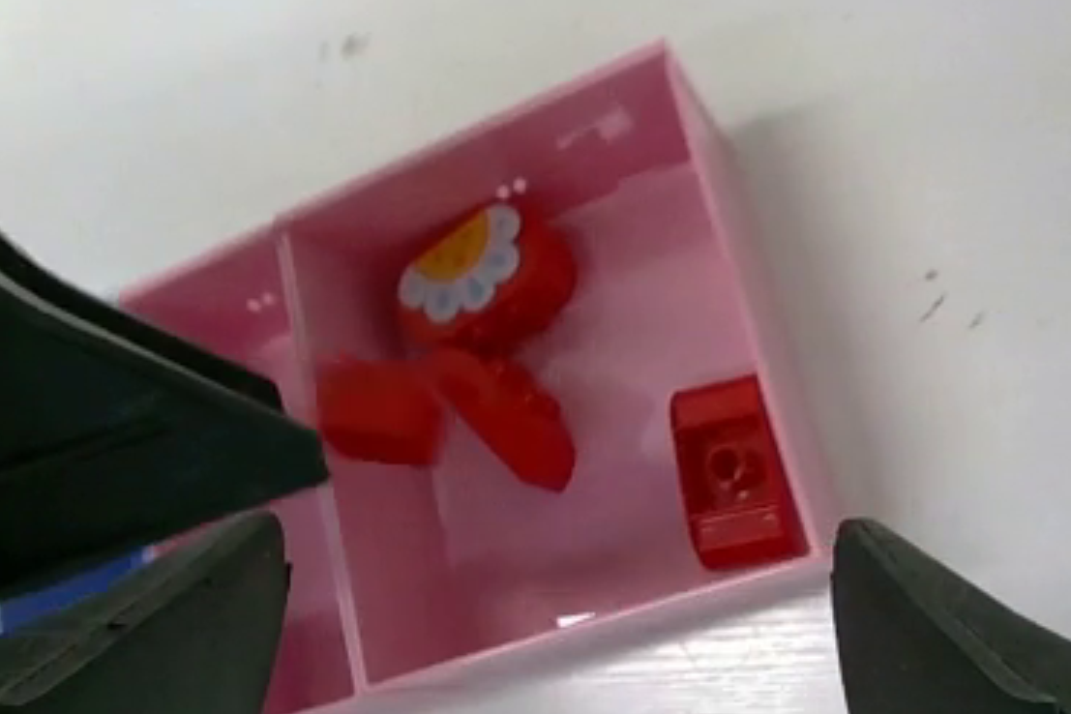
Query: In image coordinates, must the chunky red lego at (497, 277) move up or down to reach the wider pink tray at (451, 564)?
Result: down
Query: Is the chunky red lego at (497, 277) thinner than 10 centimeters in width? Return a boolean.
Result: True
